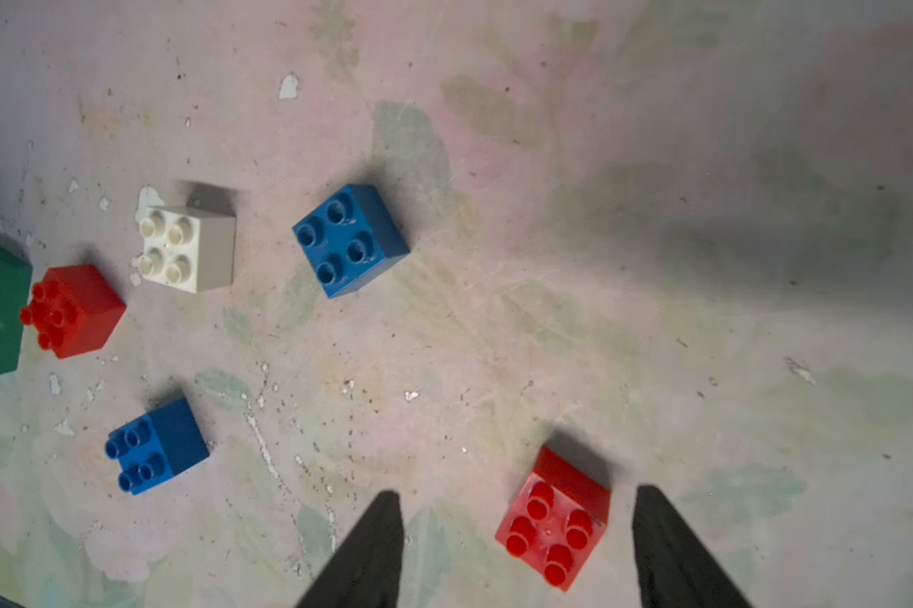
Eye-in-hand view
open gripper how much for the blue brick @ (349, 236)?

3.6 centimetres.

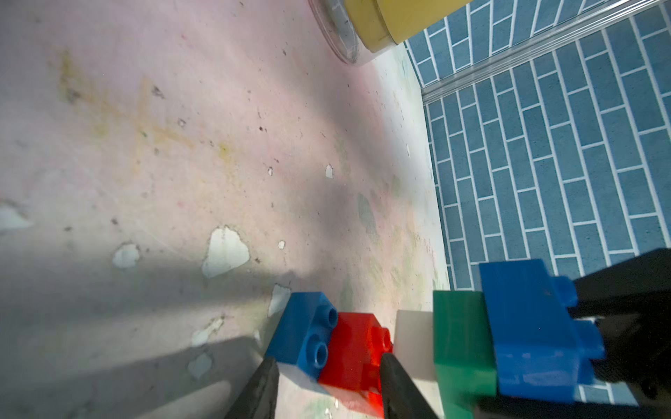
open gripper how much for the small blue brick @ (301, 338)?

2.3 centimetres.

